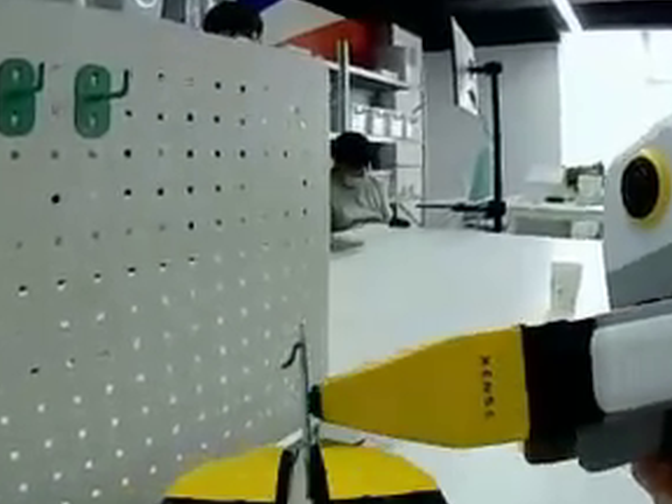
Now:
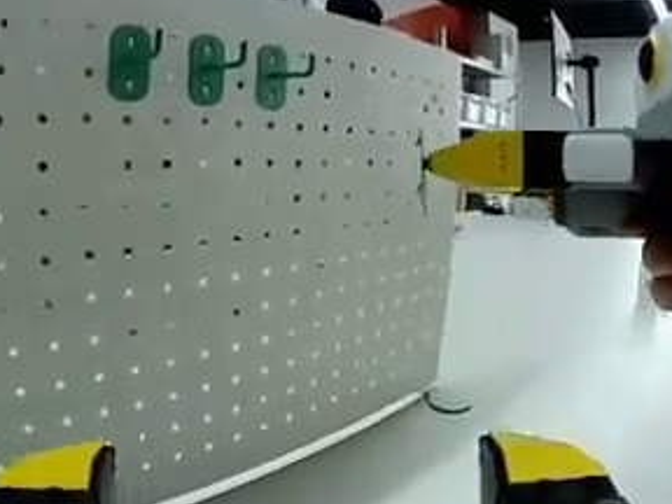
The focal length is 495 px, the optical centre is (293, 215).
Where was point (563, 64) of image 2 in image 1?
[465, 72]
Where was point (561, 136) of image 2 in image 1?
moved
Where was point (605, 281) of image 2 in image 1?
[513, 289]
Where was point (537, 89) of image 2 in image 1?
[440, 99]
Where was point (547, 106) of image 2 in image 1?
[450, 115]
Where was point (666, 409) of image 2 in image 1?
hidden
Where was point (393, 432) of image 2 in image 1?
hidden
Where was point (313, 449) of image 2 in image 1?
hidden
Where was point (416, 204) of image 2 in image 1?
[286, 226]
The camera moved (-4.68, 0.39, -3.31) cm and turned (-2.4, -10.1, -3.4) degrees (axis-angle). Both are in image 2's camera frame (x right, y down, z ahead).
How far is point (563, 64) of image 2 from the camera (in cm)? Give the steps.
Same point in image 1: (465, 72)
Lens distortion: too large to triangulate
Depth by eye ≈ 187.2 cm
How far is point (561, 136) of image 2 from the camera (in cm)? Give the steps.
Same point in image 1: it moved, so can't triangulate
Depth by eye ≈ 19.1 cm
